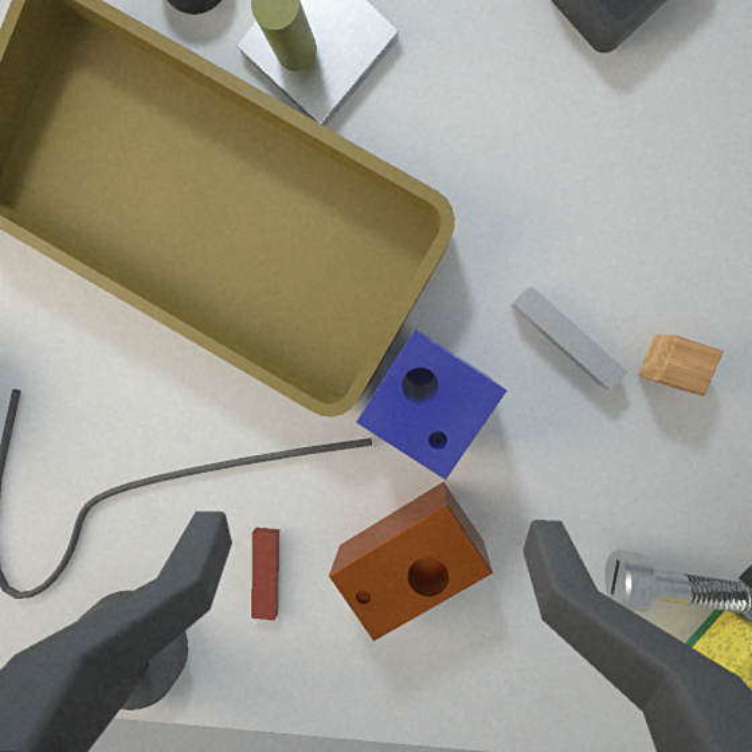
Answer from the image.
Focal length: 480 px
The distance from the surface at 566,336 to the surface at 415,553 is 0.17 meters.
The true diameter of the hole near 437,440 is 0.01 meters.
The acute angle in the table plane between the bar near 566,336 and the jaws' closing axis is 40°.
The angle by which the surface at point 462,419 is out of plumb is 90°.
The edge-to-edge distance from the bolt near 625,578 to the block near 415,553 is 0.09 meters.
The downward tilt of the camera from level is 82°.
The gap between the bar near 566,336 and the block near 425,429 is 0.05 meters.
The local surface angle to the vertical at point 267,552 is 90°.
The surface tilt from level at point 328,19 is 0°.
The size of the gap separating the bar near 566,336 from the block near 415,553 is 0.12 meters.
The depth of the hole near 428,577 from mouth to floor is 0.02 meters.
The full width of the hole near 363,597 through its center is 0.01 meters.
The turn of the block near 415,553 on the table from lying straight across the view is 34°.
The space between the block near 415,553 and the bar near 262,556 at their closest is 0.05 meters.
